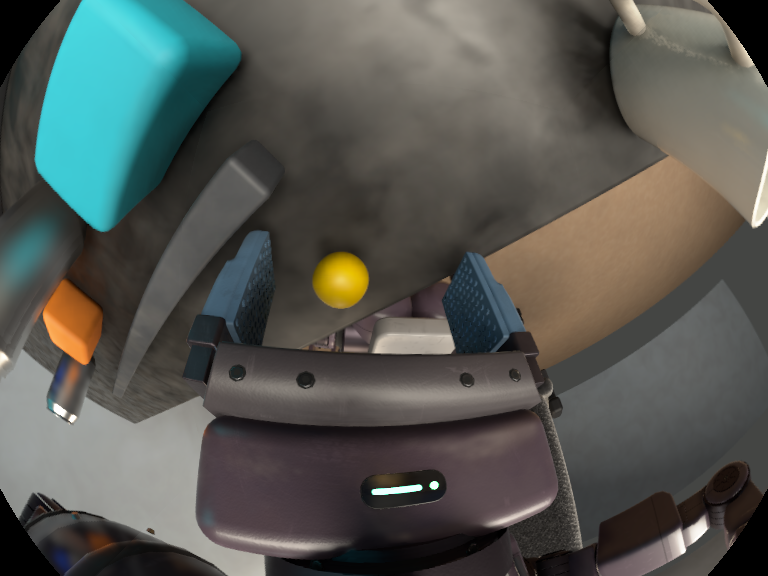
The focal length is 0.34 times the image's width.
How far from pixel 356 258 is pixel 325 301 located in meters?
0.03

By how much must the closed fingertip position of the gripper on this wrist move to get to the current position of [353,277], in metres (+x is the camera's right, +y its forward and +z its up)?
(-0.006, -0.006, -0.004)

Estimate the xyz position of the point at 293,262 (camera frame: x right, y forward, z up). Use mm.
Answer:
(-51, 139, 14)

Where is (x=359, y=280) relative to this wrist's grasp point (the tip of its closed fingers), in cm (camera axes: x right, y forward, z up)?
(-0.3, -0.4, -0.6)

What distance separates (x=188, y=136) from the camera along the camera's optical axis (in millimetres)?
79

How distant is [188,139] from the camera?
0.08 m

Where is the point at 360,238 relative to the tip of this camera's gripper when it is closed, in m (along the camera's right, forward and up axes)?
(-0.003, 0.002, 0.016)

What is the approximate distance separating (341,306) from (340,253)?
27mm

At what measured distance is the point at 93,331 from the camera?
0.13 meters

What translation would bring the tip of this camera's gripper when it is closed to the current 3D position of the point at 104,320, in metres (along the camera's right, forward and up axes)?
(-0.286, 0.029, -0.044)

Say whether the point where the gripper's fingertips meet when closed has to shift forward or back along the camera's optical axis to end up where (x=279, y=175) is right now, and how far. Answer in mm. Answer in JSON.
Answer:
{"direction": "back", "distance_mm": 39}

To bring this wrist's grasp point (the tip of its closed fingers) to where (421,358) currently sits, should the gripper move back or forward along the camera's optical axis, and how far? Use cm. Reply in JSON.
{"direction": "back", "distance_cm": 6.1}

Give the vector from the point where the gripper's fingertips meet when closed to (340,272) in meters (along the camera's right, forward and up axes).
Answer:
(-0.012, -0.009, -0.002)

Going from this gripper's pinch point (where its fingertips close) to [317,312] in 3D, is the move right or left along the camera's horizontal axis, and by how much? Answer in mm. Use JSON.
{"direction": "left", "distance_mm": 36}

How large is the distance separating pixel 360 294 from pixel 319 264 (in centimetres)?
2.6

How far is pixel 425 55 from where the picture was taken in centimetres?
7.1

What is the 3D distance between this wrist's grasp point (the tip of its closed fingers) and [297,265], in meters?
0.04

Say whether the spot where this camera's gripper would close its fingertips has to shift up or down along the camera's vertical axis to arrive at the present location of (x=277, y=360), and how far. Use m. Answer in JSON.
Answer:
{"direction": "down", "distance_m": 0.028}

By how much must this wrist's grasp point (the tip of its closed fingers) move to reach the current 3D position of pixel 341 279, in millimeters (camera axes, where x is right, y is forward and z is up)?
(-11, -9, -5)

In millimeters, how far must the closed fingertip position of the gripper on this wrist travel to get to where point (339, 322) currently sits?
65
